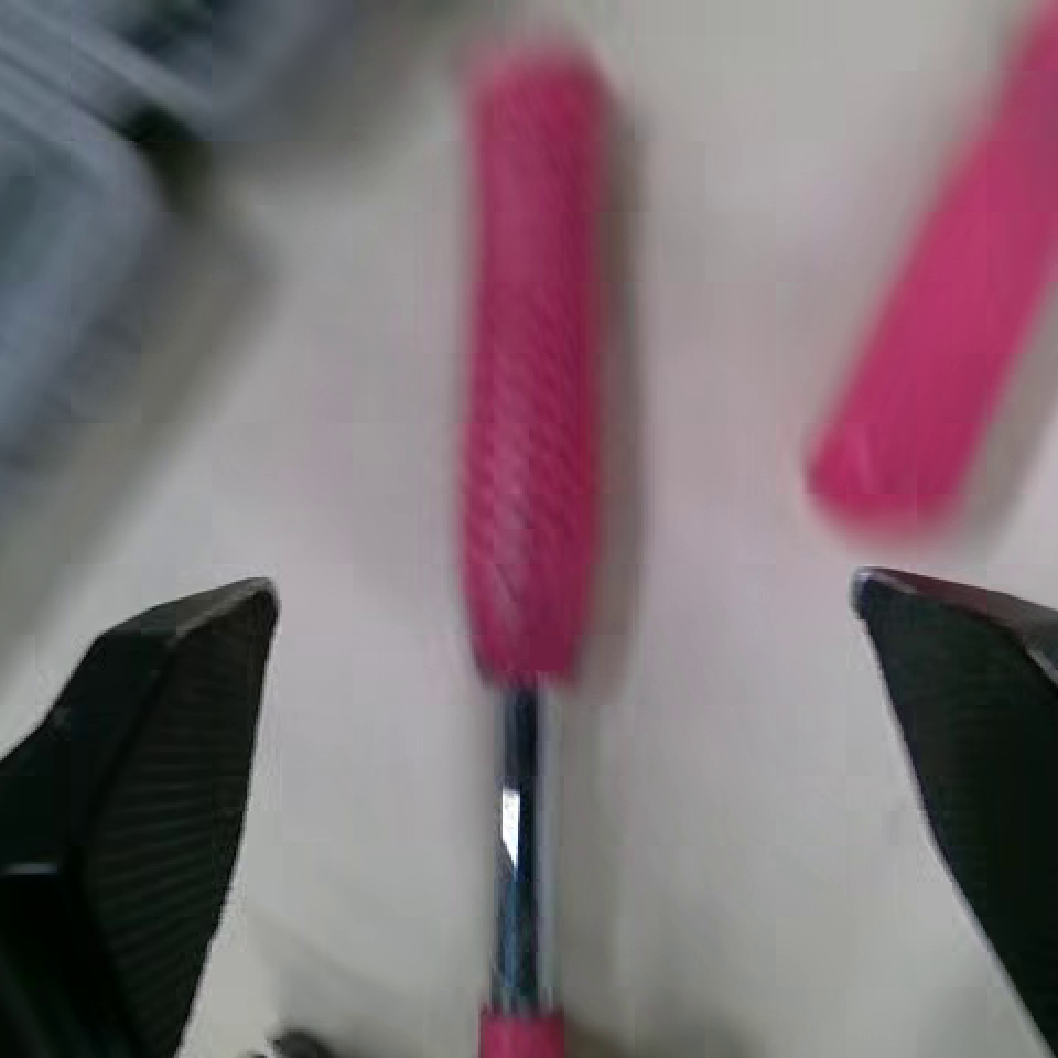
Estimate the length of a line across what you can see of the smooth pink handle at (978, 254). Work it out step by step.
Actual span ≈ 1.8 cm
Opposite edges: (925, 230), (1051, 288)
Span in pixels = sqrt((1051 - 925)^2 + (288 - 230)^2) = 139 px
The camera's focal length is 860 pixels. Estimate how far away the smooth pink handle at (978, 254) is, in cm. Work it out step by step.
Depth = focal length * actual span / span in pixels = 860 * 1.8 / 139 = 11.1 cm
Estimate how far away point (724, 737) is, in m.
0.127
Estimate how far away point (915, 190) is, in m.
0.134
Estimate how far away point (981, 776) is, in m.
0.075
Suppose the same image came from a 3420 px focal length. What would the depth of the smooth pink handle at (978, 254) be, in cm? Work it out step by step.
Depth = focal length * actual span / span in pixels = 3420 * 1.8 / 139 = 44.3 cm
